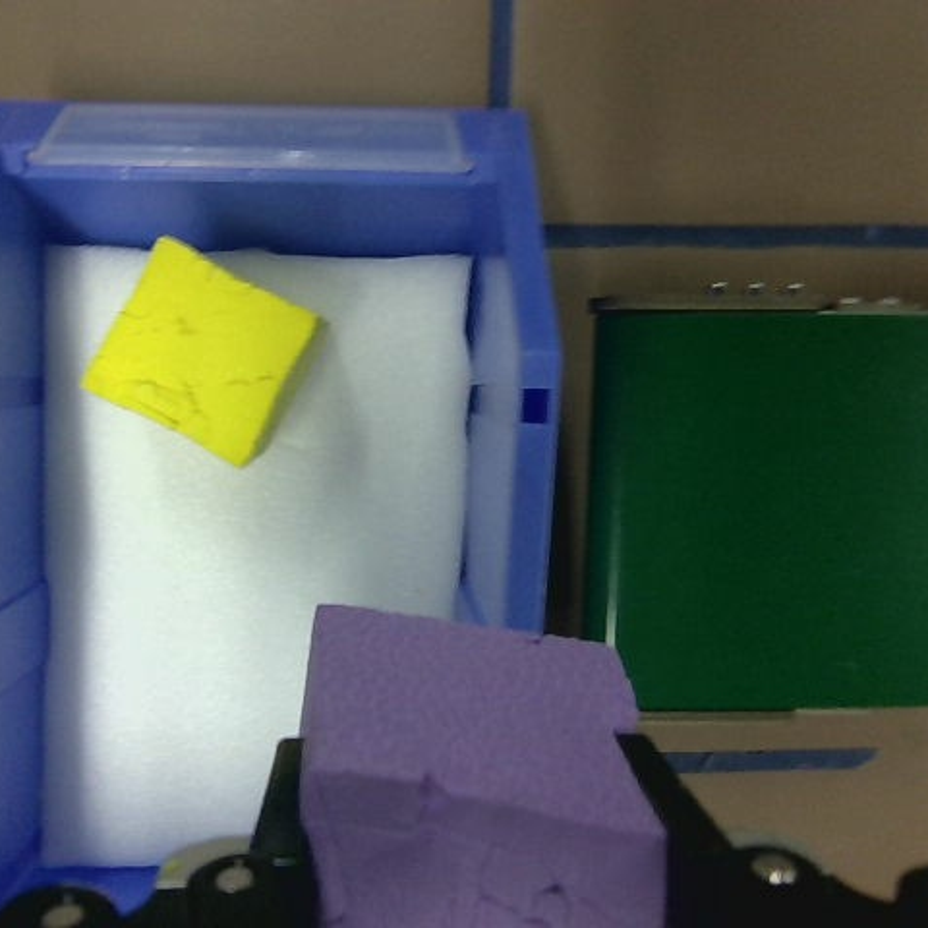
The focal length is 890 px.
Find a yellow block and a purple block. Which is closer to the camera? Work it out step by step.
Yellow block: at (202, 352), depth ≈ 32.0 cm
Purple block: at (472, 797), depth ≈ 13.0 cm
Comparison: 13.0 < 32.0
Closer: purple block
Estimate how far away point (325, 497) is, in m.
0.345
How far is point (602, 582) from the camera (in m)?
0.353
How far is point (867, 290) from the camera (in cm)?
38.7
